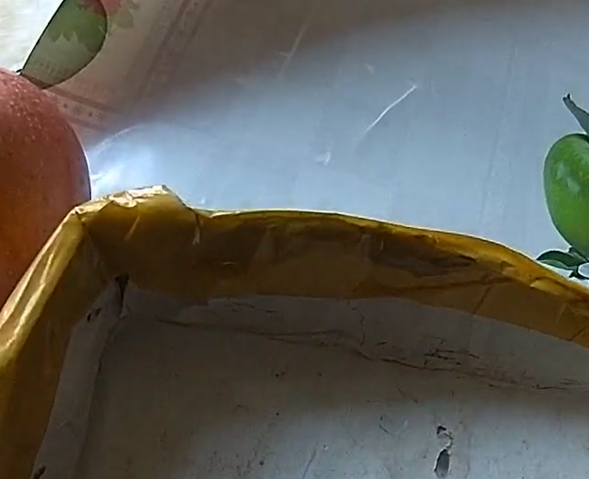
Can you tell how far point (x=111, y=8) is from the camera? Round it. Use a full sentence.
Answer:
The distance from the camera to point (x=111, y=8) is 18 cm.
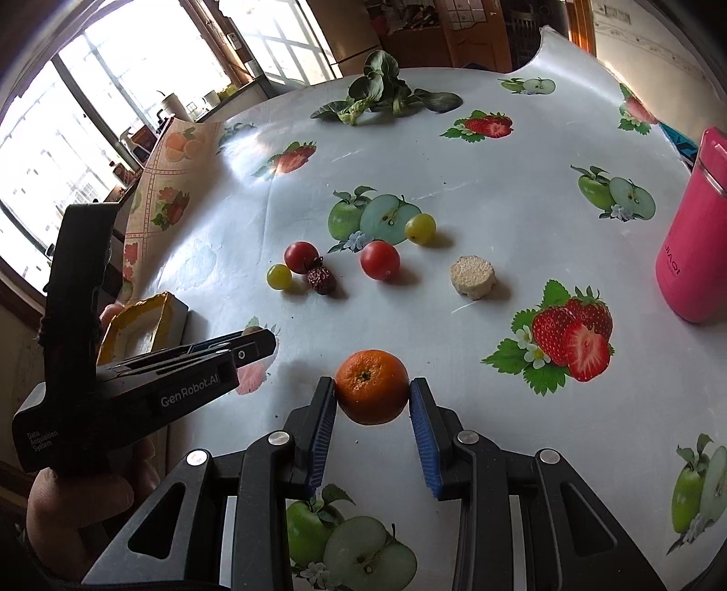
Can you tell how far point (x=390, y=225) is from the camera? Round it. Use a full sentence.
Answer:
The distance from the camera to point (x=390, y=225) is 24 cm.
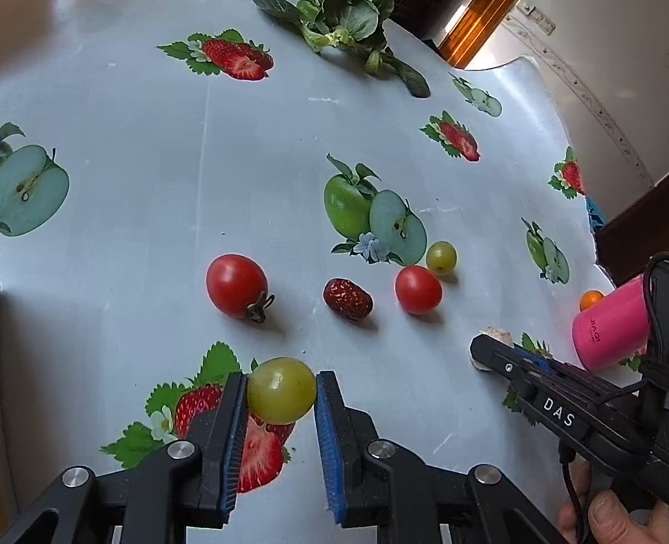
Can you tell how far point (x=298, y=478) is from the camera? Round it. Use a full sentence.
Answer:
The distance from the camera to point (x=298, y=478) is 15 cm.
